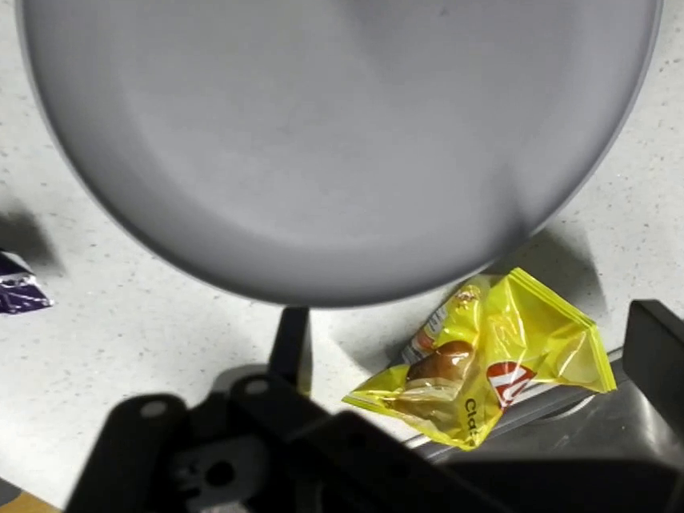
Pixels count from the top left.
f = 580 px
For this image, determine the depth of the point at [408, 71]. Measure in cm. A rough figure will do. About 27 centimetres.
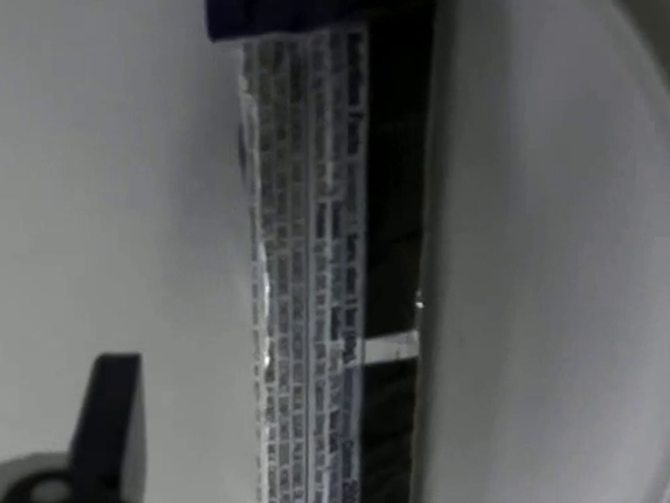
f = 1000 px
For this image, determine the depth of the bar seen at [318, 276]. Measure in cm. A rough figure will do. About 21 centimetres.
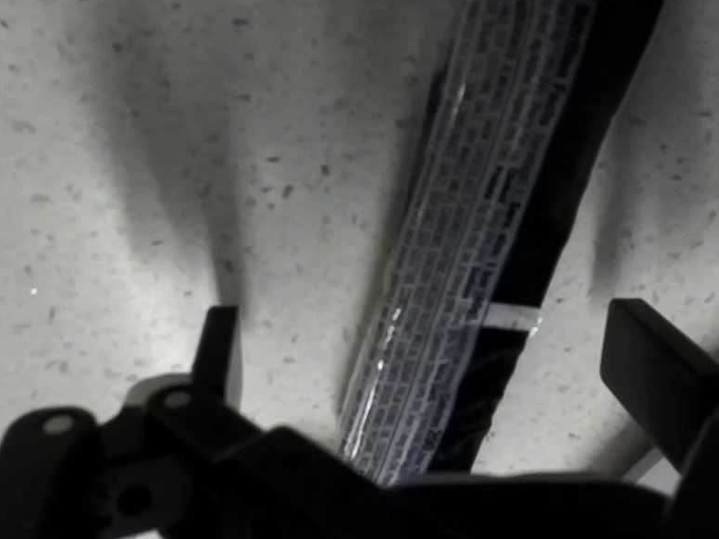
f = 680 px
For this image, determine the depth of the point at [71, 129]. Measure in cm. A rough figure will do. About 14 centimetres.
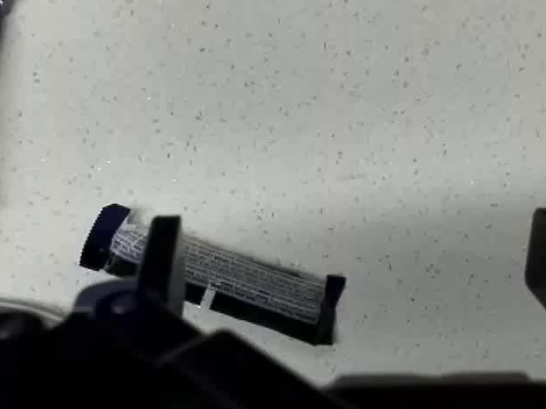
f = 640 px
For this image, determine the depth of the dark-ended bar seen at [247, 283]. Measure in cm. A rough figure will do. About 39 centimetres.
